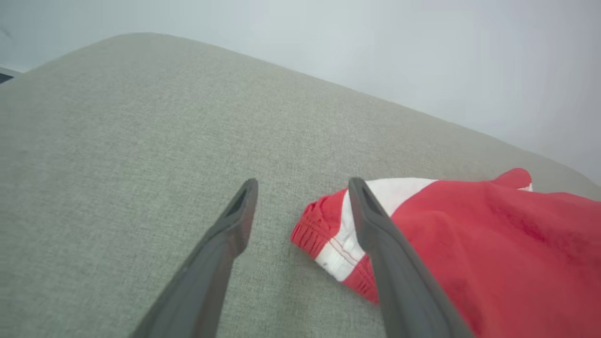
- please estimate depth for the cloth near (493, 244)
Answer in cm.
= 16.7
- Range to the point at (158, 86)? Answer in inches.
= 9.5
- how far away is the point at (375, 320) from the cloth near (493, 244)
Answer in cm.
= 10.7
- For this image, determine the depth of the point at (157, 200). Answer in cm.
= 15.9
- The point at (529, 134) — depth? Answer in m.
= 0.609
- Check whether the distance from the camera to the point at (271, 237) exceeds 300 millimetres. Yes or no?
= no
